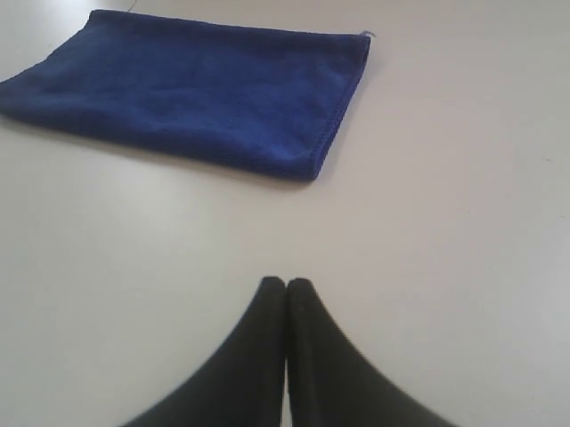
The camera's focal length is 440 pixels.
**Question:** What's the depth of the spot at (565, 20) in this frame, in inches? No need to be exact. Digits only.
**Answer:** 16

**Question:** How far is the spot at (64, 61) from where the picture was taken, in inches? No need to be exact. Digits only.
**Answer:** 17

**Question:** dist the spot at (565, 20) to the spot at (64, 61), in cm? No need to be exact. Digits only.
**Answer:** 47

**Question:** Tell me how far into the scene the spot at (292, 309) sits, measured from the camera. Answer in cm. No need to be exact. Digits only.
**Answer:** 10

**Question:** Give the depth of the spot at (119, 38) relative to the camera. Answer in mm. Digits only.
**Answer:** 444

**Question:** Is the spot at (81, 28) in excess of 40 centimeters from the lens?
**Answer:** yes

